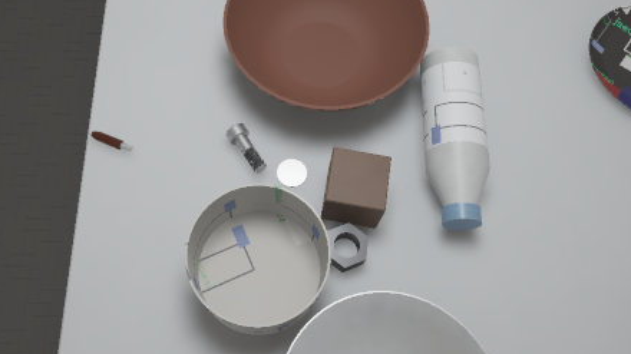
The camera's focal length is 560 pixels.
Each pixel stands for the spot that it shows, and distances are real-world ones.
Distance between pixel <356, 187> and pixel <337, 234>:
4.3 cm
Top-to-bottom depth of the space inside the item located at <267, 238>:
5.4 cm
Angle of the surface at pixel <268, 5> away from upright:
43°
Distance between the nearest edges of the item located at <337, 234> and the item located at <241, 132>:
7.7 cm
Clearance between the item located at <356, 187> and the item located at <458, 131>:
3.3 cm
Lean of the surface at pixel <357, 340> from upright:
46°
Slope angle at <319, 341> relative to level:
48°
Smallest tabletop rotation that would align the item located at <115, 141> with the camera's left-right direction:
21°
